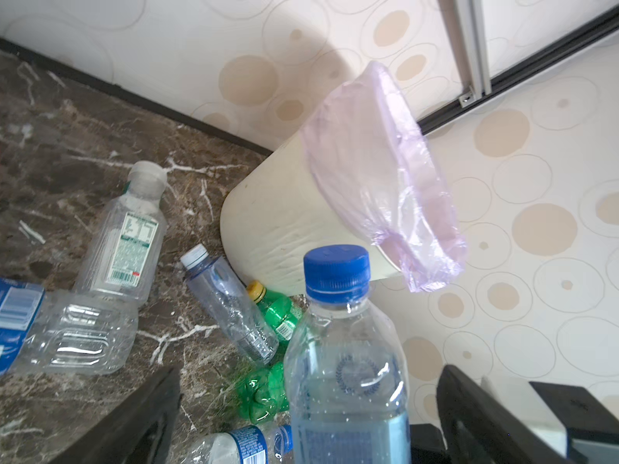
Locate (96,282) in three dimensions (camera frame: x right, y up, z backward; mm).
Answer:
(-192, -43, -232)

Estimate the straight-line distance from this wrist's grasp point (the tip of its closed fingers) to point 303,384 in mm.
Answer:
23

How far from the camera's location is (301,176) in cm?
30.8

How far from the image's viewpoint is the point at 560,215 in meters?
0.55

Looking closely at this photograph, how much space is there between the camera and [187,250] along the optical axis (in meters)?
0.37

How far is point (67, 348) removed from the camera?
206 millimetres

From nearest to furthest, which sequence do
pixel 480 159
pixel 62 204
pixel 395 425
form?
pixel 395 425 < pixel 62 204 < pixel 480 159

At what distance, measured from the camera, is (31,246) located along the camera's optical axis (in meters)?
0.25

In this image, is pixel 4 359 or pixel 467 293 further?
pixel 467 293

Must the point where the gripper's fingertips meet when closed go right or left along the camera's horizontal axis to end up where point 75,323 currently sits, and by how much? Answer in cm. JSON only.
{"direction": "left", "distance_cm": 19.1}

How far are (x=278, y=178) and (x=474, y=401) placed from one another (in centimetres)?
30.0

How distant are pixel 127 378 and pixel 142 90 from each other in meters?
0.38

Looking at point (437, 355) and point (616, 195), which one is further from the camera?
point (437, 355)

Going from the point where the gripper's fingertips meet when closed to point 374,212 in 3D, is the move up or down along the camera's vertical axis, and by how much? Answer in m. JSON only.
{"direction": "up", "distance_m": 0.069}

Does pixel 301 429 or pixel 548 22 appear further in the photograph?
pixel 548 22

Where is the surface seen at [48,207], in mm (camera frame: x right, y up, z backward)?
(-271, 24, -267)

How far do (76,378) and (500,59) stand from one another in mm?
845

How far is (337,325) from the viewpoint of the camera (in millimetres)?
116

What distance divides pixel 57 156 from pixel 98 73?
152 mm

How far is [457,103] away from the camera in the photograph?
2.112 feet

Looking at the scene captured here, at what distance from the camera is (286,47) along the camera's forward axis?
1.349 feet

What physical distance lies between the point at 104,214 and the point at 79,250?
0.165 feet

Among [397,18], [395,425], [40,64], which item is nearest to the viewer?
[395,425]

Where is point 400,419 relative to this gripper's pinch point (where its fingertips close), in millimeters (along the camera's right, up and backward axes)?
(40, -24, -17)

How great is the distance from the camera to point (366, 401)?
0.10m

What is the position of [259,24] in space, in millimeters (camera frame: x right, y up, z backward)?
(-71, 276, -369)

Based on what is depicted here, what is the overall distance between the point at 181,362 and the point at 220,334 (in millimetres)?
62
